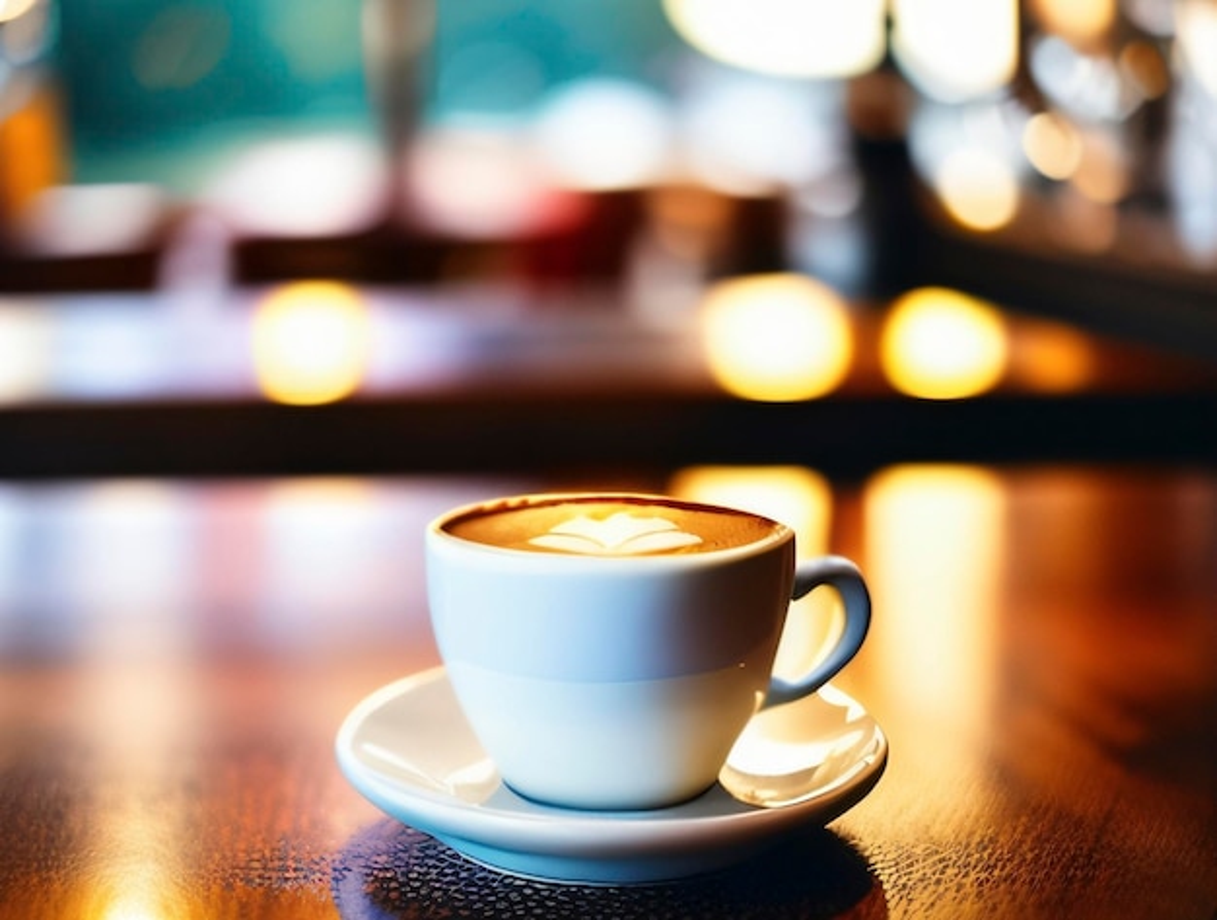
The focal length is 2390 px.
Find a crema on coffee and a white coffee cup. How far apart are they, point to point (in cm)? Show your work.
Crema on coffee: pixel (611, 528), depth ≈ 62.0 cm
White coffee cup: pixel (621, 636), depth ≈ 59.1 cm
Offset across the image ≈ 2.6 cm
Depth offset = 62.0 − 59.1 = 2.9 cm
Distance = √(offset across the image² + depth offset²) = √(2.6² + 2.9²) = 3.9 cm
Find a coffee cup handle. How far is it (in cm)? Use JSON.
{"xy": [848, 636], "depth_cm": 63.8}
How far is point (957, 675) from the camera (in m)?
0.783
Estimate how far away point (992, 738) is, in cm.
71.7
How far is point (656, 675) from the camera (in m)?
0.597
